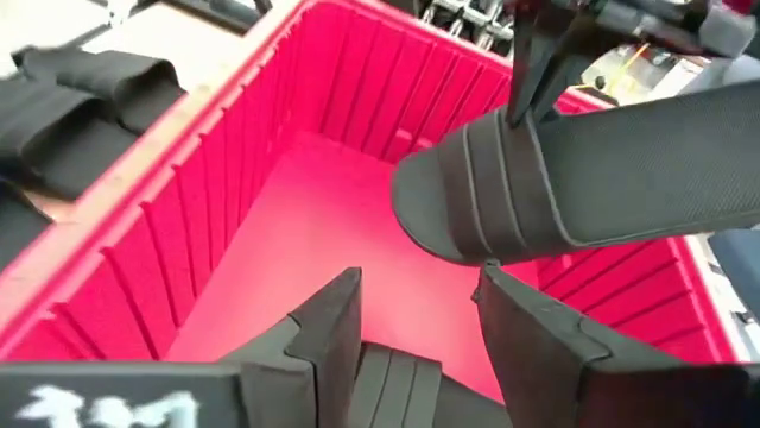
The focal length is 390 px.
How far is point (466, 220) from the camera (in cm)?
29.1
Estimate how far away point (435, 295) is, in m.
0.470
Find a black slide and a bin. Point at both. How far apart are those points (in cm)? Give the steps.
Black slide: at (62, 140), depth ≈ 39.7 cm
Bin: at (230, 214), depth ≈ 38.2 cm
Offset in the image plane ≈ 19.8 cm
Depth offset = 39.7 - 38.2 = 1.5 cm
Total distance = sqrt(offset in the image plane^2 + depth offset^2) = sqrt(19.8^2 + 1.5^2) = 19.9 cm
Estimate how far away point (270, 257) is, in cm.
43.2
